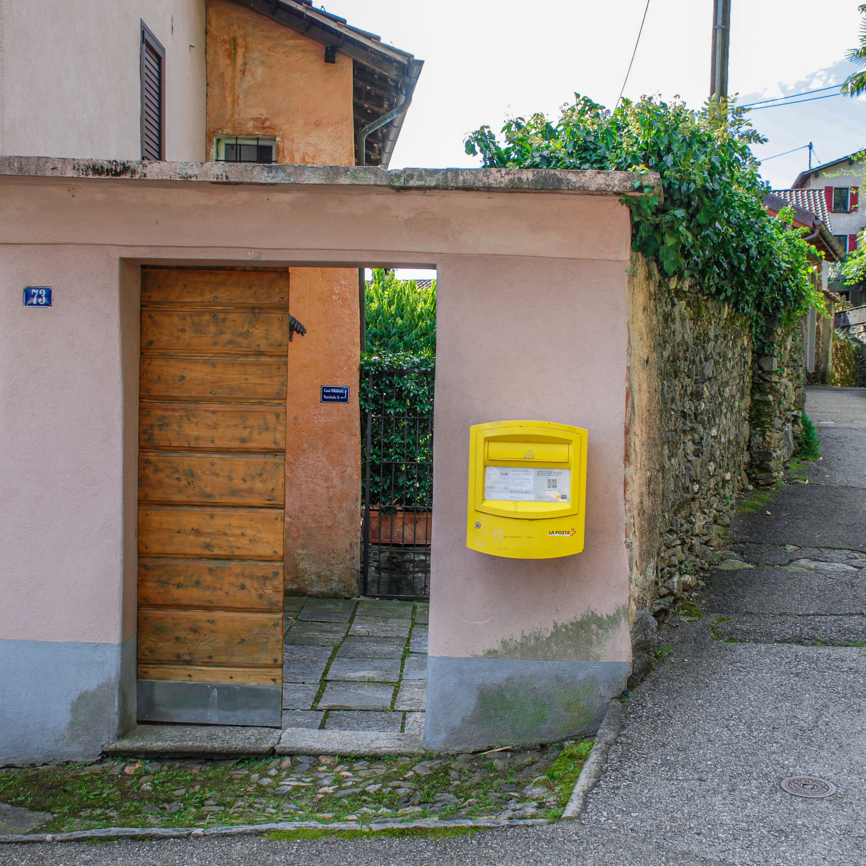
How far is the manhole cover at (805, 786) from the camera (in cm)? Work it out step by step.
Opposite edges: (780, 786), (836, 787)
Physical size ≈ 22.7 cm
Size in pixels = √((836 - 780)² + (787 - 786)²) = 56 px
Focal length ≈ 830 px
Depth = focal length · physical size / size in pixels = 830 · 22.7 / 56 = 336.4 cm
